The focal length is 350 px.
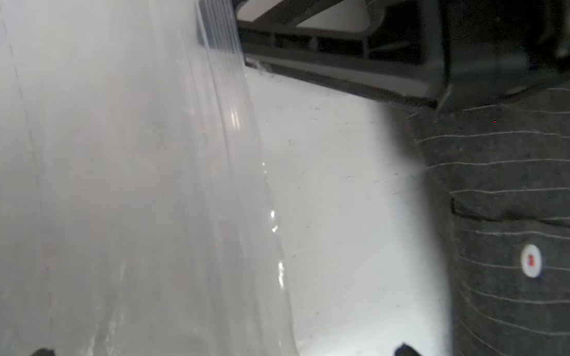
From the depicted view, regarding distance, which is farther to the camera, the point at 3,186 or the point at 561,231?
the point at 561,231

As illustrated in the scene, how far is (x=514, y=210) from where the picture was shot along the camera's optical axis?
16.4 cm

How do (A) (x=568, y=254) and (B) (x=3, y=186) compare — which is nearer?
(B) (x=3, y=186)

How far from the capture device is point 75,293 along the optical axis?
0.14m

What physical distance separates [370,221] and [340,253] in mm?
22

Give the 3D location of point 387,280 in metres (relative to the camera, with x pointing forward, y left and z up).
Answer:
(0.177, -0.046, -0.045)

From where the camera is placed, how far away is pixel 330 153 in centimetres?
18.2

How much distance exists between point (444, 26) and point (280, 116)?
3.89 inches

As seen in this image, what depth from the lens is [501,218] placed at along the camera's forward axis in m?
0.16

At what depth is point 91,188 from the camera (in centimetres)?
14.7

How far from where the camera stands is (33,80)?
0.484 feet

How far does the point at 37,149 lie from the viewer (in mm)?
143

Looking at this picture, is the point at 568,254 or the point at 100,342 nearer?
the point at 100,342

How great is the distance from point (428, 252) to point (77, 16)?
8.14 inches

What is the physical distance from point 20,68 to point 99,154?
57mm

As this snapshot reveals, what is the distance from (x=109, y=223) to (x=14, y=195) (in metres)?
0.04

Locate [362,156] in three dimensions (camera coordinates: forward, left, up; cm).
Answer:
(18.7, -3.7, 1.1)

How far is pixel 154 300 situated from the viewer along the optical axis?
146 millimetres

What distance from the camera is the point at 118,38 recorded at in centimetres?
16.3

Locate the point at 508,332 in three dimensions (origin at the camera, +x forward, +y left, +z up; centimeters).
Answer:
(15.5, -8.3, -5.5)

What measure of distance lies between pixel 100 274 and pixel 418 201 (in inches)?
6.12
